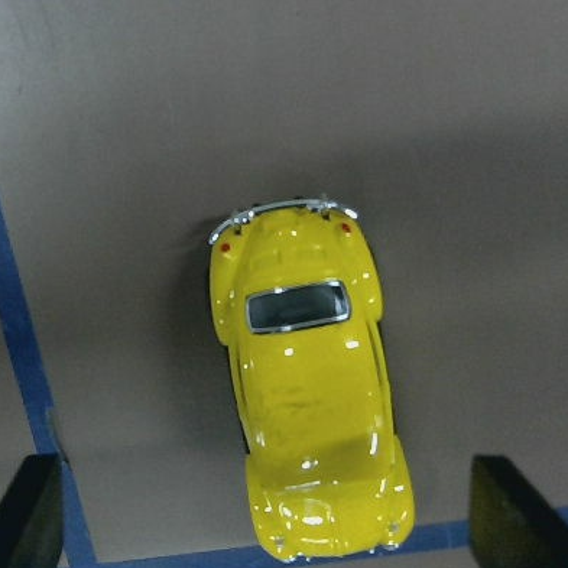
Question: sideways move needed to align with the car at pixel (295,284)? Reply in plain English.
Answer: I need to move sideways to line up with the car at pixel (295,284), and the move is 0.010 m to the right.

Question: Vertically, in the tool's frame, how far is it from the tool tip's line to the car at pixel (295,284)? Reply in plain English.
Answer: The gripper's vertical error to the car at pixel (295,284), expressed in its own frame, is 0.042 m up.

